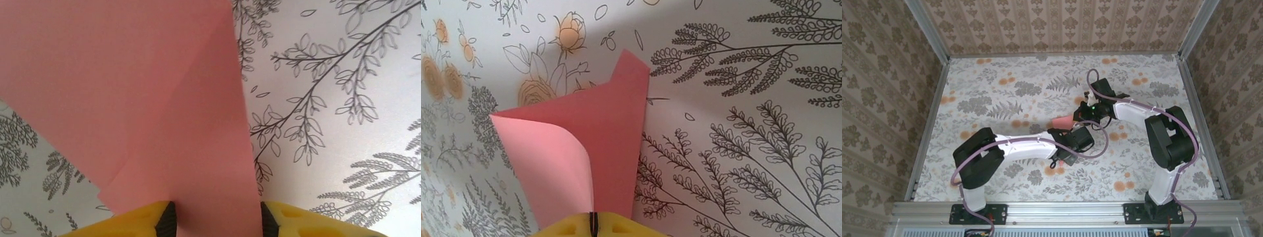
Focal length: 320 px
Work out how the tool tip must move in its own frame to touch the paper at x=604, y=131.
Relative to the gripper's fingertips, the paper at x=604, y=131 is positioned 0.005 m right, 0.010 m up and 0.039 m forward.
